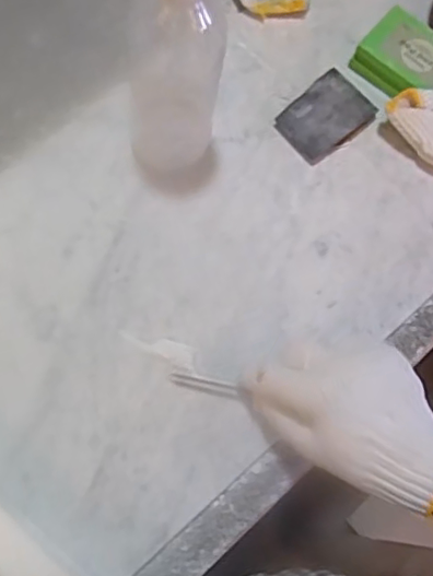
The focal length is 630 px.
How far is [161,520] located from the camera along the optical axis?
45.1 cm

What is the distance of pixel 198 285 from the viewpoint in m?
0.51

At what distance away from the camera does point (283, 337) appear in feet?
1.62

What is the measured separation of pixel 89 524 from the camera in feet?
1.47

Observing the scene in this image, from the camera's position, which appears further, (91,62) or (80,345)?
(91,62)

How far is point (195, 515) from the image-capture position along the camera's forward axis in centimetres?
46.0

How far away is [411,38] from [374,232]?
0.570 ft

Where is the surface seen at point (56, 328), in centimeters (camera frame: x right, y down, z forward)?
(-12.5, 3.2, 48.7)

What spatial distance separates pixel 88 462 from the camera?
1.498 feet

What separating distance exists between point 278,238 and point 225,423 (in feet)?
0.50

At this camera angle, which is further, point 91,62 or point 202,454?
point 91,62

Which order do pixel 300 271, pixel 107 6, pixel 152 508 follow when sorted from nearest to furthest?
pixel 152 508, pixel 300 271, pixel 107 6

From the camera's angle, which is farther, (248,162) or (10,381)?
(248,162)

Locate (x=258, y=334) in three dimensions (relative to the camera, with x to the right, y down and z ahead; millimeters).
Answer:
(32, 37, 496)

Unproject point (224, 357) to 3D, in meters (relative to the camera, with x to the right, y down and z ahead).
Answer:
(0.006, 0.054, 0.490)

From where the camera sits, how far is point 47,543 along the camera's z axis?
0.44 meters

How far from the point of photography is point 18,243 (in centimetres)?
49.8

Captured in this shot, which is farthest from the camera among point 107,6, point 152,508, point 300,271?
point 107,6

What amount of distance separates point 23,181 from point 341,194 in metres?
0.27

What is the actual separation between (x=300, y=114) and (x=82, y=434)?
32.0 centimetres

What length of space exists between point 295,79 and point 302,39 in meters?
0.04

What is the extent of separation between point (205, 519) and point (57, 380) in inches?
5.91

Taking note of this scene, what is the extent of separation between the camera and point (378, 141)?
1.826ft
